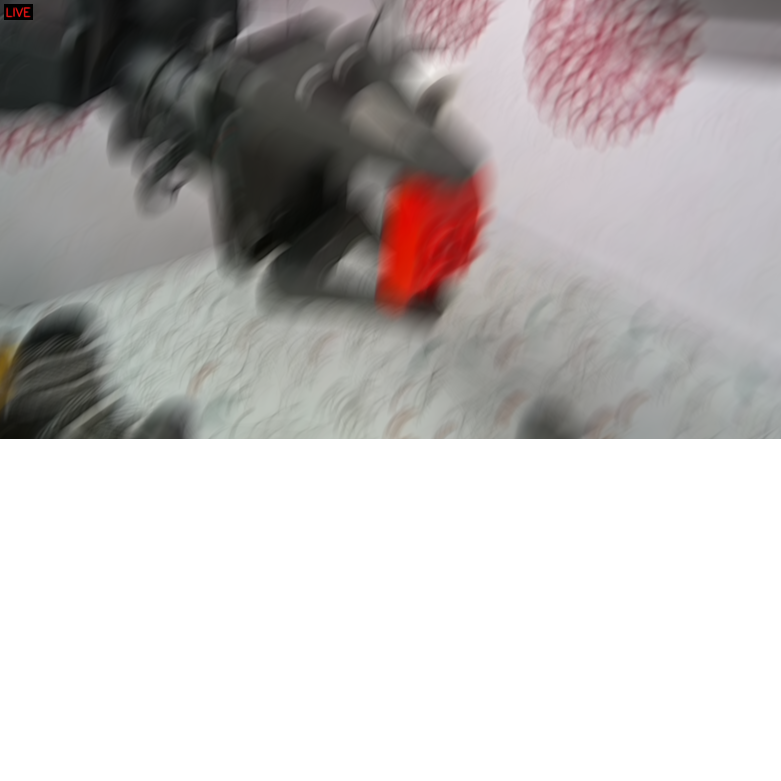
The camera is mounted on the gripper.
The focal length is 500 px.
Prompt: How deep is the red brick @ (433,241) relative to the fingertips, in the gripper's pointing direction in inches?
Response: 3.4

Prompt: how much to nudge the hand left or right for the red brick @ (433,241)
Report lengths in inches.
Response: right 1.1

